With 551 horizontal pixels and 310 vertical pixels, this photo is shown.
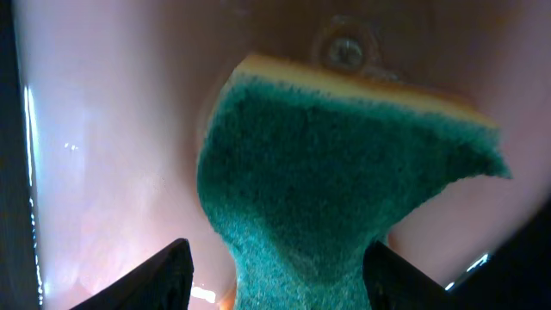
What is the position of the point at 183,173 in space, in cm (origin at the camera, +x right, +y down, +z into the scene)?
(-3.3, 0.6, 10.0)

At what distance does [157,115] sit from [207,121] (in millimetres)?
16

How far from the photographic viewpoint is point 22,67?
0.08 meters

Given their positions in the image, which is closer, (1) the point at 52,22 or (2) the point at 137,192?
(1) the point at 52,22

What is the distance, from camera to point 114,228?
11.4 cm

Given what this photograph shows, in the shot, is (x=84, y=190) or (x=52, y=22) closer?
(x=52, y=22)

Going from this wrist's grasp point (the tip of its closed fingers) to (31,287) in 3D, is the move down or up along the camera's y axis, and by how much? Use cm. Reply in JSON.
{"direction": "down", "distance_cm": 2.6}

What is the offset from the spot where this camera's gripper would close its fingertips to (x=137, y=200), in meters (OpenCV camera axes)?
(-0.053, -0.017, 0.011)

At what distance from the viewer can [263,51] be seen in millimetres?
78

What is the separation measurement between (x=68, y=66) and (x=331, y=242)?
0.306ft

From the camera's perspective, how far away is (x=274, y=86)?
0.06m

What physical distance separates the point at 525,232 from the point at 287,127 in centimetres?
10.0

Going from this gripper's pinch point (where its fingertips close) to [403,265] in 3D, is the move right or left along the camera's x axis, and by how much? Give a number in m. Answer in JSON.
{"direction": "right", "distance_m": 0.034}

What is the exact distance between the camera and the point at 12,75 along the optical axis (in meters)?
0.08

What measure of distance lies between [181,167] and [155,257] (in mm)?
32

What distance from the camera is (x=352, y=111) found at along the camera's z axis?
64 millimetres

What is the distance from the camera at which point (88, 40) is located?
0.257 ft

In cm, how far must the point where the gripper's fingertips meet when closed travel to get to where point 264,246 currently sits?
1.3

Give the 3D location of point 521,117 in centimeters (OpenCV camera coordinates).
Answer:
(7.3, -1.1, 8.3)

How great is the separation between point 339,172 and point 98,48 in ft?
0.25

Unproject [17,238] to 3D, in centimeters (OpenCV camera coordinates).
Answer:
(-10.0, 3.2, 10.7)

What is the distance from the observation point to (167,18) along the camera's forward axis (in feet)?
0.25

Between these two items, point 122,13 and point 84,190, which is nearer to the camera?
point 122,13

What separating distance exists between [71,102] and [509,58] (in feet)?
0.42

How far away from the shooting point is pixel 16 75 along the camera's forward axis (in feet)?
0.27
